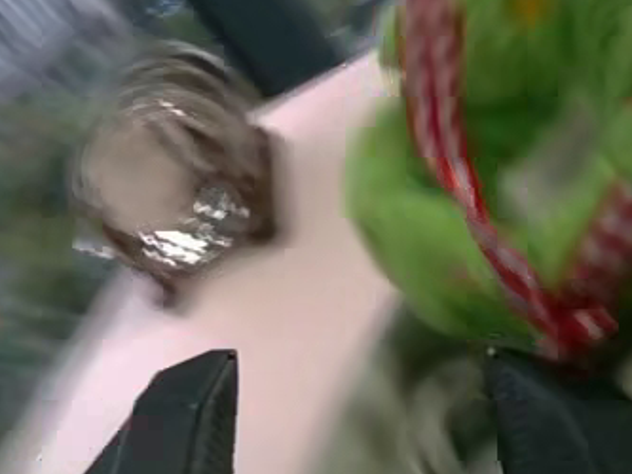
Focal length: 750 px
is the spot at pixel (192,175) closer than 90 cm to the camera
Yes
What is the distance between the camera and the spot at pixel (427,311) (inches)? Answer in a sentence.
Relative to the camera, the spot at pixel (427,311) sits at a depth of 4.1 in.
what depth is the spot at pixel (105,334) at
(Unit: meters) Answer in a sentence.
Seen from the camera, the spot at pixel (105,334) lies at a depth of 0.586 m.
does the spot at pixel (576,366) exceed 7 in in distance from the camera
No
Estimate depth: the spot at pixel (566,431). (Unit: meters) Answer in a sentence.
The spot at pixel (566,431) lies at roughly 0.078 m from the camera.
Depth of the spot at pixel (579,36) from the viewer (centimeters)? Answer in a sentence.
Looking through the camera, the spot at pixel (579,36) is about 9.7 cm away.
